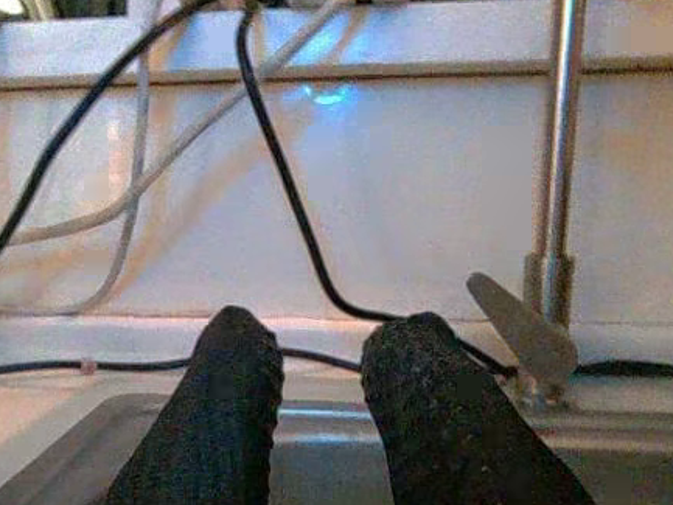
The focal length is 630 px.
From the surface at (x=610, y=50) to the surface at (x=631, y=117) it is 5 cm.
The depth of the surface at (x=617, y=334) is 42 cm.
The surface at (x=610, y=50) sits 38 cm from the camera.
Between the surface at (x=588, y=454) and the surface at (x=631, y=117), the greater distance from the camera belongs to the surface at (x=631, y=117).
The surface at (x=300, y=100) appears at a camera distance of 41 cm.
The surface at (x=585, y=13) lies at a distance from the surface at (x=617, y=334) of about 20 cm.
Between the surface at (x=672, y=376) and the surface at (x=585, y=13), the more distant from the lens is the surface at (x=672, y=376).
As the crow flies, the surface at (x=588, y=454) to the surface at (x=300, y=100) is 27 cm.
